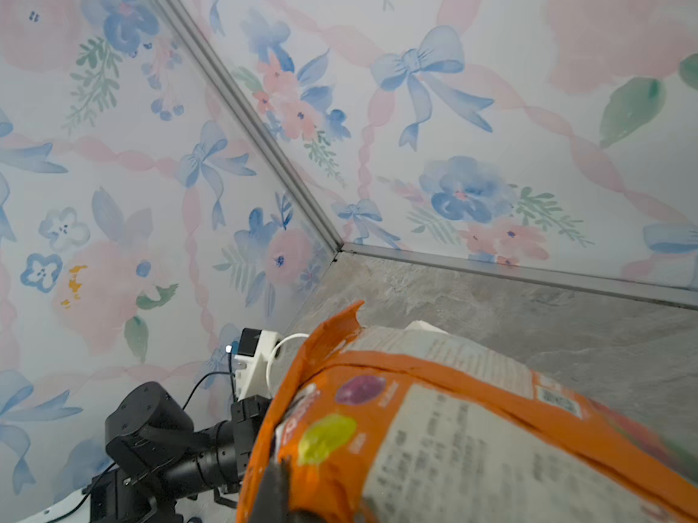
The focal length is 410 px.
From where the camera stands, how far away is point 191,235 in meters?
0.80

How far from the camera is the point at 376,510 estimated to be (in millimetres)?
81

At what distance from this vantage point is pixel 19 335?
59.2 centimetres

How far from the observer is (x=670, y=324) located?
59.0cm

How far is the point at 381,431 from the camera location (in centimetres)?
9.4

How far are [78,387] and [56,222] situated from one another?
0.28 metres

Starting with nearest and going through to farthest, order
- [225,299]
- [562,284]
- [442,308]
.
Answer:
[562,284]
[442,308]
[225,299]

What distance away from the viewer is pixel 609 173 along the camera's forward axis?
0.56m

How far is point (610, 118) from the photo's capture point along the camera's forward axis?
0.51 meters

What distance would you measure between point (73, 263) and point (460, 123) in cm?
65.5

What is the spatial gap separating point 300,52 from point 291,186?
1.097 feet

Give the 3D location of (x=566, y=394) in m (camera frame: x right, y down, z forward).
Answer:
(0.056, 0.033, 0.120)

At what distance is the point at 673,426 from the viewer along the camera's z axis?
522mm

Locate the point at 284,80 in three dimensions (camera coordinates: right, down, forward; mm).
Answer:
(-123, -310, 733)

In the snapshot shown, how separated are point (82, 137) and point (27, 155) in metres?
0.09

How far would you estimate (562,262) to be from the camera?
0.71m

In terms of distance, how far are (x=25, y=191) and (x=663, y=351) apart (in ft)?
3.00

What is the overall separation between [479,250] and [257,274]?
1.544 feet

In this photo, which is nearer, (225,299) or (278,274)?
(225,299)

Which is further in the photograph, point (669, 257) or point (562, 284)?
point (562, 284)

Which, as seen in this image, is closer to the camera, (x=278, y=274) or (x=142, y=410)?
(x=142, y=410)

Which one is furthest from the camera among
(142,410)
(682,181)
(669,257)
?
(669,257)

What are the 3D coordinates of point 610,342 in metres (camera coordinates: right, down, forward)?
(0.337, 0.100, 0.608)
